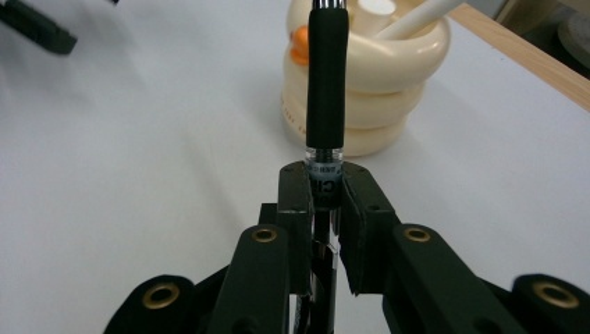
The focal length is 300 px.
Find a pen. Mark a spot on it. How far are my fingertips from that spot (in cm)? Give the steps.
Where the fingertips would meet: at (318, 184), depth ≈ 11.2 cm
Pen: at (329, 16), depth ≈ 8.4 cm
Ahead = object depth − fingertip depth = 8.4 − 11.2 = -2.8 cm
Right of the fingertips ≈ 0.1 cm
Down from the fingertips ≈ -4.9 cm
Straight-line distance = √(ahead² + right² + down²) = √((-2.8)² + 0.1² + (-4.9)²) = 5.6 cm
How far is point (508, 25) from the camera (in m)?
1.32
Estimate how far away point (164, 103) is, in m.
0.25
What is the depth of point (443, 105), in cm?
28.4
